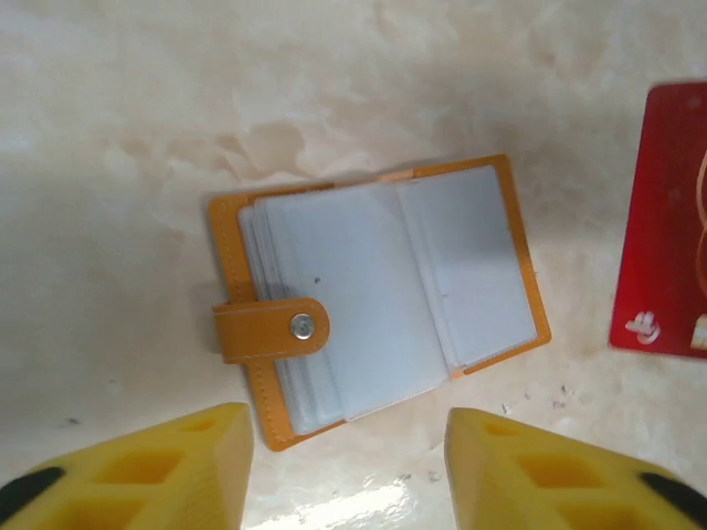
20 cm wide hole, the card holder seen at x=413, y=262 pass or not yes
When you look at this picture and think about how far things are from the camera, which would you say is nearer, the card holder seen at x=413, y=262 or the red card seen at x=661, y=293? red card
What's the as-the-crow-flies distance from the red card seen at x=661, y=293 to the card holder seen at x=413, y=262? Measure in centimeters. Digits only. 9.7
